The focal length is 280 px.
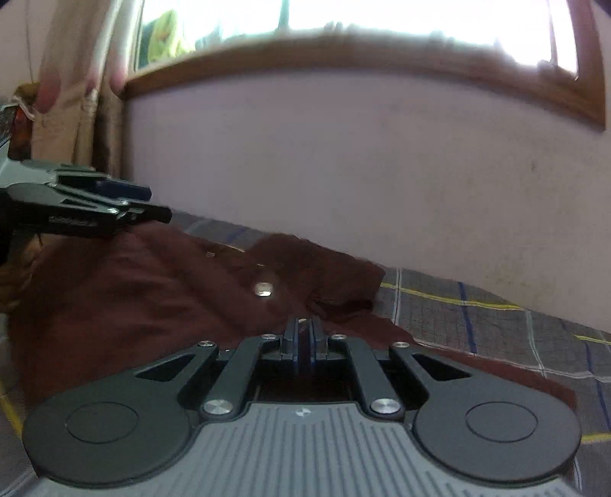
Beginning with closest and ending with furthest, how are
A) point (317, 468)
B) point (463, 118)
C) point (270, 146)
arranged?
point (317, 468), point (463, 118), point (270, 146)

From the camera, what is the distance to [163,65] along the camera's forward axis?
0.55 m

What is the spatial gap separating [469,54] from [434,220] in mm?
300

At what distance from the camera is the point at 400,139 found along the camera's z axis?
1.406 ft

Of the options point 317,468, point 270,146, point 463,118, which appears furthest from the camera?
point 270,146

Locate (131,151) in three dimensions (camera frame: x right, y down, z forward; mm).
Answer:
(-544, -341, 712)

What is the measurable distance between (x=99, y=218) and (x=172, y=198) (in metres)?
0.60

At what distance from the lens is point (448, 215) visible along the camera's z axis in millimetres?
437

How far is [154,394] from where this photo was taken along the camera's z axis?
0.06m

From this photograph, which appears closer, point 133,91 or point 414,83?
point 414,83

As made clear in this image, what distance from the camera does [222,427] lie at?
0.05 meters

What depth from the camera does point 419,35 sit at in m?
0.35

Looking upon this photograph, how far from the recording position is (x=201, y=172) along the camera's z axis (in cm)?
62.4

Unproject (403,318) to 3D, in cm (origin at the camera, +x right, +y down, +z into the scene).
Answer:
(12.0, 7.0, 34.6)

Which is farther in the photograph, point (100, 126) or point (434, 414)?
point (100, 126)

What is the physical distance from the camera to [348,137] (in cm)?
46.5

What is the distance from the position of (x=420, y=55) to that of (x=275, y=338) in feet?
1.62

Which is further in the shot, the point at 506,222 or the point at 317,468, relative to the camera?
the point at 506,222

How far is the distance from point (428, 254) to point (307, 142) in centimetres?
29.8

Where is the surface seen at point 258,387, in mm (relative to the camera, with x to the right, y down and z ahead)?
(-14, 35, 75)

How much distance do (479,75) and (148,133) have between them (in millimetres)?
804

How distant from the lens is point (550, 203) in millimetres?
337

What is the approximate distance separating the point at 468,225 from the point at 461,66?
27.1 centimetres
